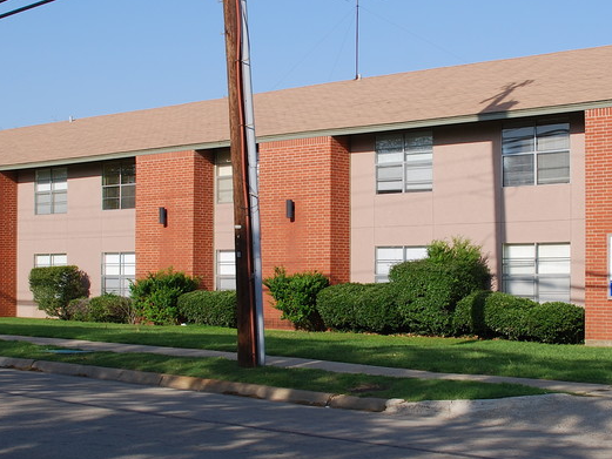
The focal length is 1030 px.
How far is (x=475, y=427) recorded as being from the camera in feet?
38.2

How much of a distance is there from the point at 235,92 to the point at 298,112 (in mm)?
13705

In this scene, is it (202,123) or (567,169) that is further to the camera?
(202,123)

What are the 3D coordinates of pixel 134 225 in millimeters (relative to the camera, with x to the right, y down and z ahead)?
(-5338, -102, 32569)

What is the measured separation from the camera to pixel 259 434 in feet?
35.4

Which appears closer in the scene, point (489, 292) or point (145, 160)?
point (489, 292)

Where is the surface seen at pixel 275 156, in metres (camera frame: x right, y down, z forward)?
(-0.82, -1.99, 28.36)

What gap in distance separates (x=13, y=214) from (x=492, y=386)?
2591cm

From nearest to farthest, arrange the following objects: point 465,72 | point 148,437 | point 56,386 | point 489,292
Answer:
point 148,437 < point 56,386 < point 489,292 < point 465,72

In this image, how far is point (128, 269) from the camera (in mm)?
32795

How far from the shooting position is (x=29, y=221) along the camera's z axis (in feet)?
118

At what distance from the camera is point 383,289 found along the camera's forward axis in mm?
25009

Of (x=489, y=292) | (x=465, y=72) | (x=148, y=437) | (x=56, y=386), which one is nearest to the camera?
(x=148, y=437)

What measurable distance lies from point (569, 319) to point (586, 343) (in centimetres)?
64

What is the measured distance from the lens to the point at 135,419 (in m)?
11.9

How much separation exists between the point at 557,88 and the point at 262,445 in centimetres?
1646

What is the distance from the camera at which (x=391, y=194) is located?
26.8 m

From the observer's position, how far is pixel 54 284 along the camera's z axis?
3340 centimetres

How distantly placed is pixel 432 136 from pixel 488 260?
3.57 m

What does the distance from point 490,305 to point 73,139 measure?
19401 millimetres

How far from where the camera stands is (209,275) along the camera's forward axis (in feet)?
101

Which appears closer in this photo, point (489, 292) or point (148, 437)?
point (148, 437)

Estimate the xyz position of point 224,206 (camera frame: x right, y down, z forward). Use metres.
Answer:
(-2.39, -0.69, 30.83)
